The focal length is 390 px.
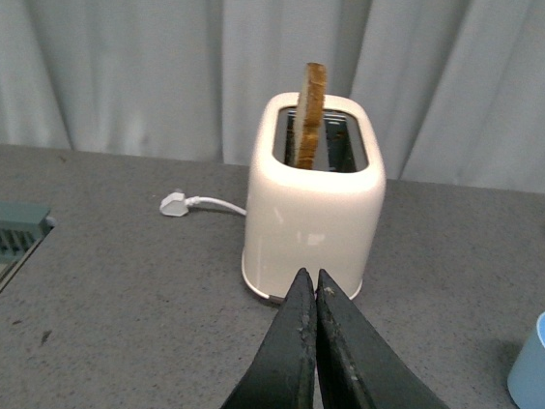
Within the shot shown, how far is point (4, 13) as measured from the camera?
1.781ft

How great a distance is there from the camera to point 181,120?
0.64 meters

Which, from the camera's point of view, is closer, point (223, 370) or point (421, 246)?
point (223, 370)

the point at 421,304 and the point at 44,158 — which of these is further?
the point at 44,158

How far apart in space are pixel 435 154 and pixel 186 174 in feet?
1.31

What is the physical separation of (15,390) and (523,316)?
1.706 ft

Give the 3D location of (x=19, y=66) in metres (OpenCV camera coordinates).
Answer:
(-0.387, -0.212, 0.588)

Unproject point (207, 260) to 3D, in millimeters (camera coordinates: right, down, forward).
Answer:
(-80, 68, 470)

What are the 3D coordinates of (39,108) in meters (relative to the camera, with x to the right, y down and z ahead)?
(-0.384, -0.157, 0.631)

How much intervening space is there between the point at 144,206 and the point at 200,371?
0.914 ft

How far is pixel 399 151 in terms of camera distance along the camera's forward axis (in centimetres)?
63.1

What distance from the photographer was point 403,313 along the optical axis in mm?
424

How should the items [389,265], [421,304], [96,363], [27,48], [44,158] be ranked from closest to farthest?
[96,363]
[421,304]
[389,265]
[27,48]
[44,158]

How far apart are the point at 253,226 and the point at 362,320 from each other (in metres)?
0.30

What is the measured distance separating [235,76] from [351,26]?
0.590ft

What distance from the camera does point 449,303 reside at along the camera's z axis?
1.452 feet

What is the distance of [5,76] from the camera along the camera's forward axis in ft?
1.98

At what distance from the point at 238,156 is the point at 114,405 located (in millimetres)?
426

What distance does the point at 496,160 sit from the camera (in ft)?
2.04

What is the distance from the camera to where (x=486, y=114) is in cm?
57.1

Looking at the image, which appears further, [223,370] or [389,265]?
[389,265]

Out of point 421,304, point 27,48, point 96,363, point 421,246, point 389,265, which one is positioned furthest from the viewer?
point 27,48

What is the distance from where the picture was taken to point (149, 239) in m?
0.49
